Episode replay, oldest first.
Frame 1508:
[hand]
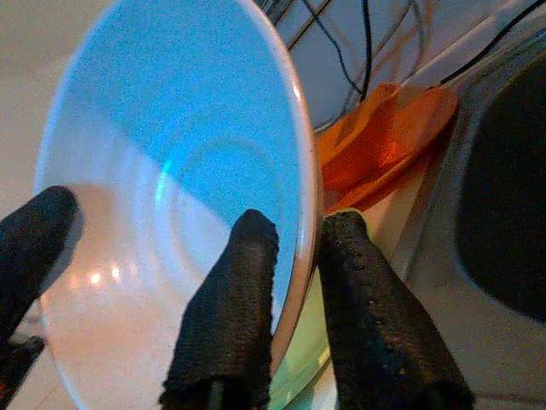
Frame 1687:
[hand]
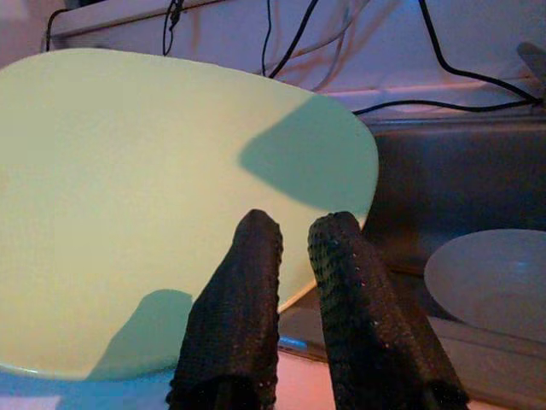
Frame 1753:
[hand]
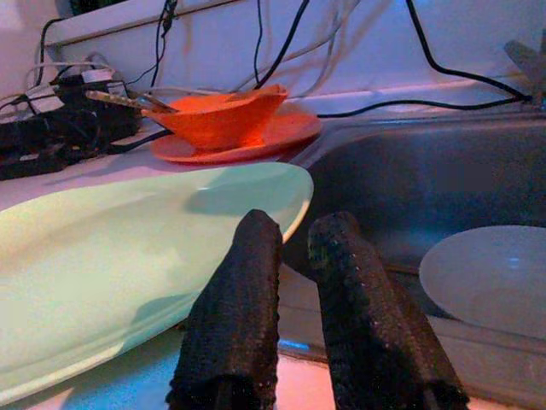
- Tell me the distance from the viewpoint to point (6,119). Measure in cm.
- ~63.1 centimeters
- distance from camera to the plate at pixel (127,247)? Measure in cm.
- ~20.9 centimeters
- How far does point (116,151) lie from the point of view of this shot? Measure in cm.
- ~55.4 centimeters
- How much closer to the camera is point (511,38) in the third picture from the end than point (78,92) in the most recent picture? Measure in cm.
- 22.6 centimeters
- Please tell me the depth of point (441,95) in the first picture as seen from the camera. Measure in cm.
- ~40.9 centimeters
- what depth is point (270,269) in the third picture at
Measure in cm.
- ~7.4 centimeters
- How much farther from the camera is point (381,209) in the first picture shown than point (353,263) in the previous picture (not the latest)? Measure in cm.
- 26.6 centimeters
